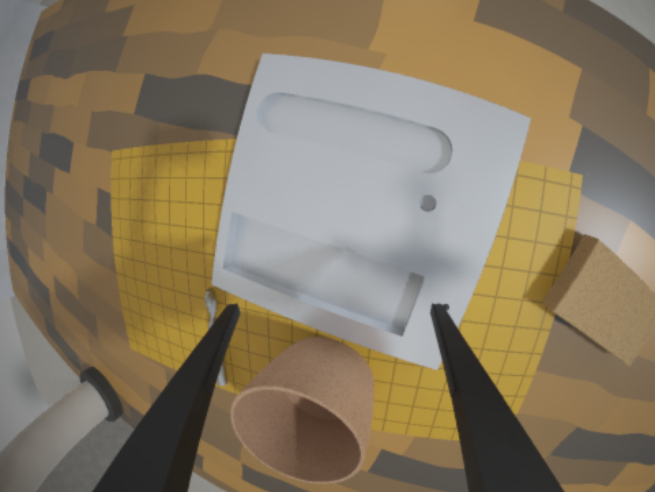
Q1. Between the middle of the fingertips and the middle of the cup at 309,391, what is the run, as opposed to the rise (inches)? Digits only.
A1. 3.8

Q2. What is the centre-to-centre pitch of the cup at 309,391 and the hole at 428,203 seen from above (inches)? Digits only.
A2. 5.8

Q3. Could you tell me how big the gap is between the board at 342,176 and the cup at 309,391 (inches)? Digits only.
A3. 0.3

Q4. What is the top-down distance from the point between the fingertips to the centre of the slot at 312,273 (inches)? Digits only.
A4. 1.2

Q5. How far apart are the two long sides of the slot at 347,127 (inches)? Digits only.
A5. 1.0

